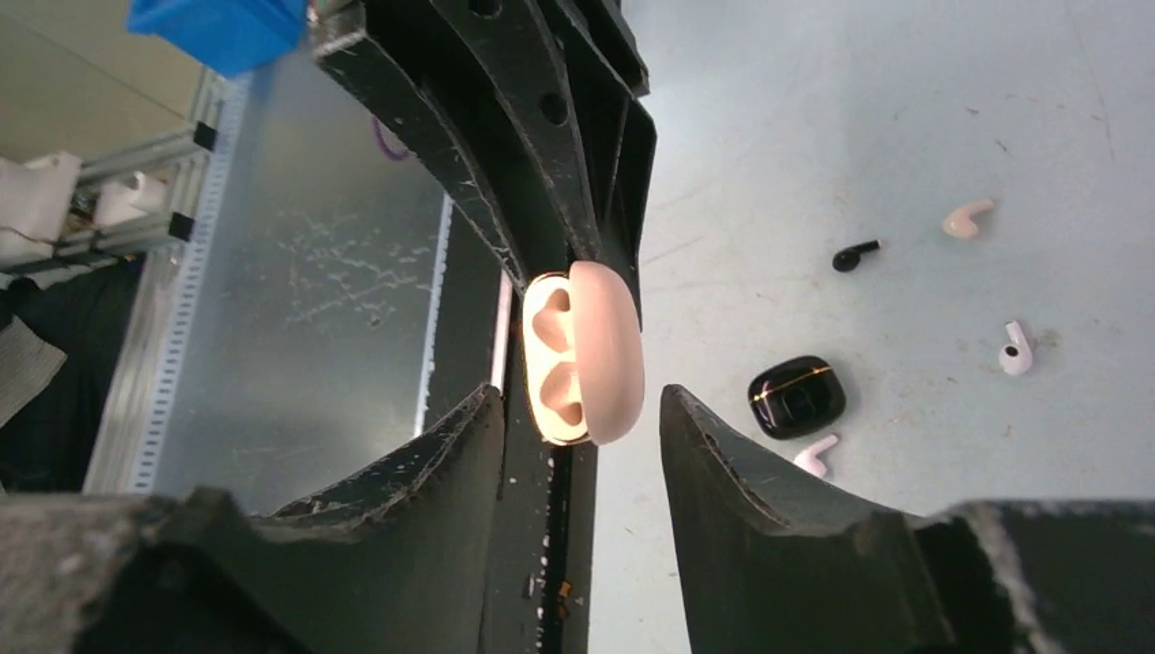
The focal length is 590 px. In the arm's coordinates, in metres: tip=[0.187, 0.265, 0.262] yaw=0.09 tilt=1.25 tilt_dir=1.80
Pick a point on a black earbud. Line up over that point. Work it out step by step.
Black earbud: pixel (847, 258)
Spot straight below the gripper: (744, 479)
Error right in the image ≈ 0.080 m
Error up in the image ≈ 0.131 m
Image right, in the arm's axes = (cos(yaw), sin(yaw)) = (cos(0.09), sin(0.09)) = (0.996, 0.090)
Image up, in the arm's axes = (-sin(yaw), cos(yaw)) = (-0.090, 0.996)
Move = error right × image right + error up × image up = 0.080 × (0.996, 0.090) + 0.131 × (-0.090, 0.996) = (0.068, 0.138) m
Goal = tip + move = (0.187, 0.265) + (0.068, 0.138) = (0.255, 0.403) m
Length of the move = √(0.068² + 0.138²) = 0.154 m
Lined up before moving (within 0.02 m)? 0.154 ≥ 0.02, so no
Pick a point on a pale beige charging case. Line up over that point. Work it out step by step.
Pale beige charging case: pixel (579, 314)
Spot straight below the gripper: (744, 479)
Error right in the image ≈ 0.012 m, after correcting for the viewing angle (in raw pixels, the point is left of the landing spot)
Error up in the image ≈ 0.012 m
Image right, in the arm's axes = (cos(yaw), sin(yaw)) = (cos(0.09), sin(0.09)) = (0.996, 0.090)
Image up, in the arm's axes = (-sin(yaw), cos(yaw)) = (-0.090, 0.996)
Move = error right × image right + error up × image up = 0.012 × (0.996, 0.090) + 0.012 × (-0.090, 0.996) = (0.011, 0.013) m
Goal = tip + move = (0.187, 0.265) + (0.011, 0.013) = (0.198, 0.278) m
Length of the move = √(0.011² + 0.013²) = 0.017 m
Lined up before moving (within 0.02 m)? 0.017 < 0.02, so yes
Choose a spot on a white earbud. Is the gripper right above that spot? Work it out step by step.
White earbud: pixel (1016, 357)
Spot straight below the gripper: (744, 479)
Error right in the image ≈ 0.154 m
Error up in the image ≈ 0.054 m
Image right, in the arm's axes = (cos(yaw), sin(yaw)) = (cos(0.09), sin(0.09)) = (0.996, 0.090)
Image up, in the arm's axes = (-sin(yaw), cos(yaw)) = (-0.090, 0.996)
Move = error right × image right + error up × image up = 0.154 × (0.996, 0.090) + 0.054 × (-0.090, 0.996) = (0.149, 0.068) m
Goal = tip + move = (0.187, 0.265) + (0.149, 0.068) = (0.336, 0.333) m
Length of the move = √(0.149² + 0.068²) = 0.164 m
Lined up (within 0.02 m)? 0.164 ≥ 0.02, so no
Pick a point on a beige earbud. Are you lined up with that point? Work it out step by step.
Beige earbud: pixel (960, 225)
Spot straight below the gripper: (744, 479)
Error right in the image ≈ 0.144 m
Error up in the image ≈ 0.139 m
Image right, in the arm's axes = (cos(yaw), sin(yaw)) = (cos(0.09), sin(0.09)) = (0.996, 0.090)
Image up, in the arm's axes = (-sin(yaw), cos(yaw)) = (-0.090, 0.996)
Move = error right × image right + error up × image up = 0.144 × (0.996, 0.090) + 0.139 × (-0.090, 0.996) = (0.131, 0.151) m
Goal = tip + move = (0.187, 0.265) + (0.131, 0.151) = (0.318, 0.416) m
Length of the move = √(0.131² + 0.151²) = 0.200 m
Lined up (within 0.02 m)? 0.200 ≥ 0.02, so no
